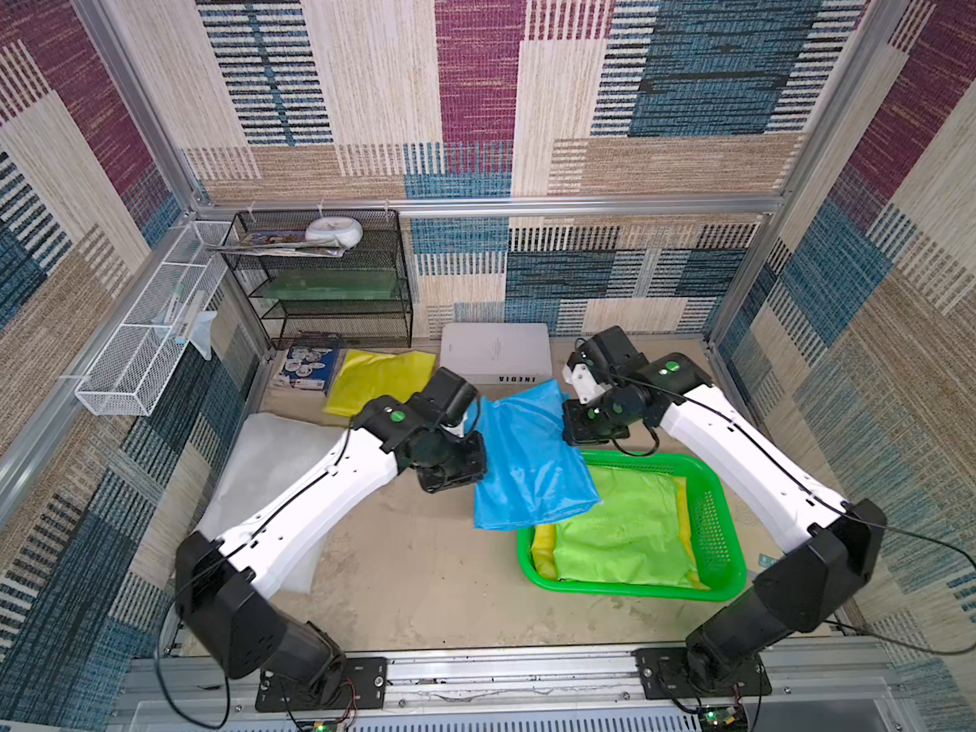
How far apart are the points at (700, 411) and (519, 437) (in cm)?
35.0
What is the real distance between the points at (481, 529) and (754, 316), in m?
0.845
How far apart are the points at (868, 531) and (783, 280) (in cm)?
73.0
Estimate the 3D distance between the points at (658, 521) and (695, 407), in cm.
41.6
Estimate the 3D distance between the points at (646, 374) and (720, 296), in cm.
78.5
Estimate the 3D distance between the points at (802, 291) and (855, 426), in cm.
28.6
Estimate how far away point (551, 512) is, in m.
0.752
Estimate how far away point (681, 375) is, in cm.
54.8
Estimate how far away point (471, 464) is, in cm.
66.6
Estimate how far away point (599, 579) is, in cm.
78.0
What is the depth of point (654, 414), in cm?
54.5
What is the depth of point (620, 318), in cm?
122.9
